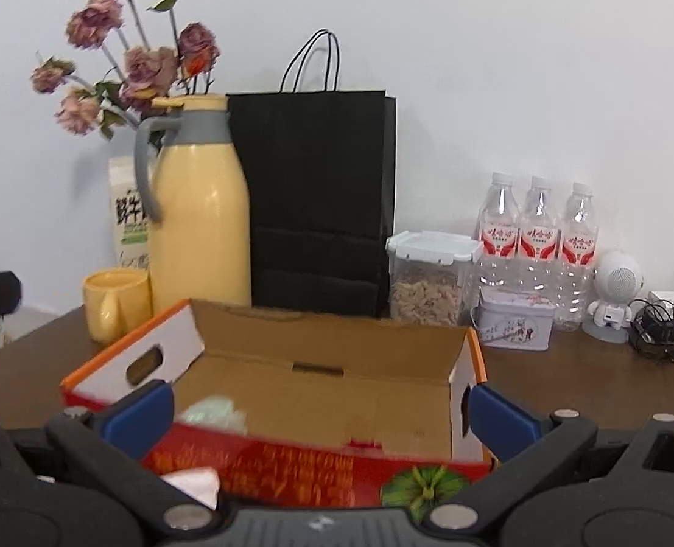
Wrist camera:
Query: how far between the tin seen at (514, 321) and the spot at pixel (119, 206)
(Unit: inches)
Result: 24 inches.
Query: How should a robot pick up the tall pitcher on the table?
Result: By its handle, keeping it upright
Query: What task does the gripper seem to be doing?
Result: It seems to be handling an open cardboard box on a table.
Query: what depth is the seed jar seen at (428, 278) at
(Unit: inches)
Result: 23 inches.
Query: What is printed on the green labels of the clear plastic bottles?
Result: The labels on the bottles aren't green; they are red and white, with Chinese characters on them.
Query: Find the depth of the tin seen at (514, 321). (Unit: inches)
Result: 23 inches.
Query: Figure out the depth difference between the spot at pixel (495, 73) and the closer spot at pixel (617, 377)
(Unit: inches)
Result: 5 inches.
